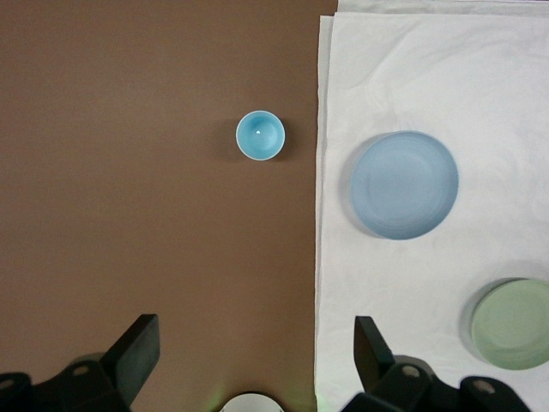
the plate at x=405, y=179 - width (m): 0.192
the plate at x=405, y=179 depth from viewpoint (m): 0.606
